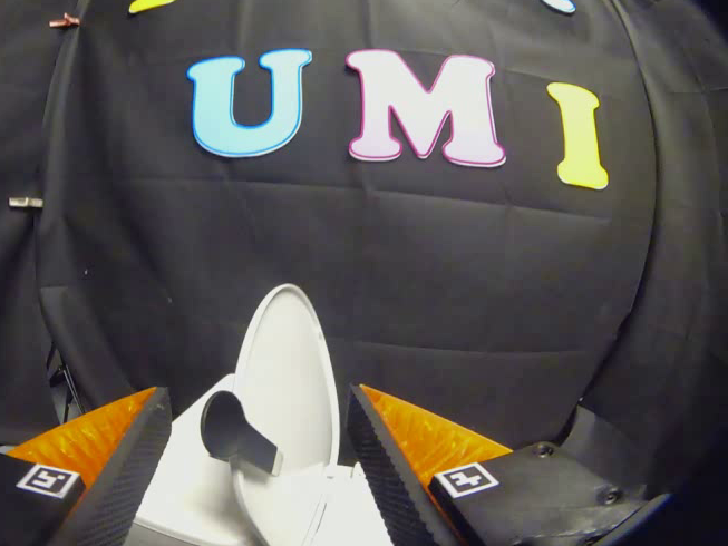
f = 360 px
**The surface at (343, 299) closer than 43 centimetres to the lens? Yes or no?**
no

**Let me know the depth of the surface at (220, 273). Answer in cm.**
Estimated at 77.9 centimetres.

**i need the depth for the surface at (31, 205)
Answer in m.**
Close to 0.721 metres.

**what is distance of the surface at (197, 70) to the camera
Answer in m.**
Its depth is about 0.719 metres.

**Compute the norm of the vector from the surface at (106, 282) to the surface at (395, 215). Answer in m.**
~0.766 metres

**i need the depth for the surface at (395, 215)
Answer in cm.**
Close to 74.8 centimetres.

